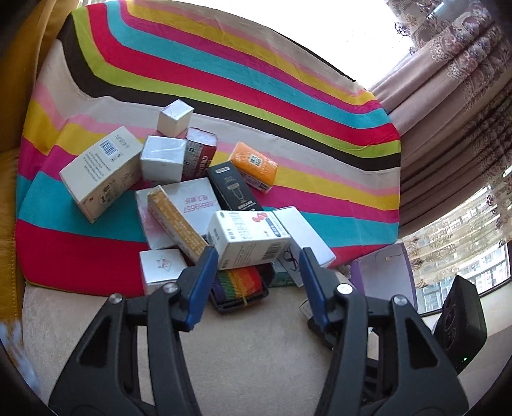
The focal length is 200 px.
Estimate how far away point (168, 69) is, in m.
0.32
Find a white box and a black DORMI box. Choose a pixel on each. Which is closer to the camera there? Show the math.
White box: at (244, 239), depth ≈ 16.1 cm
Black DORMI box: at (233, 194), depth ≈ 22.5 cm
Depths: 16.1 < 22.5
Closer: white box
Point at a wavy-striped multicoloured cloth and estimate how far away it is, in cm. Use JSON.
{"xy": [120, 61], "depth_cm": 24.0}
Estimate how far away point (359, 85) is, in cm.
57.9
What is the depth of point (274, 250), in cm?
18.9
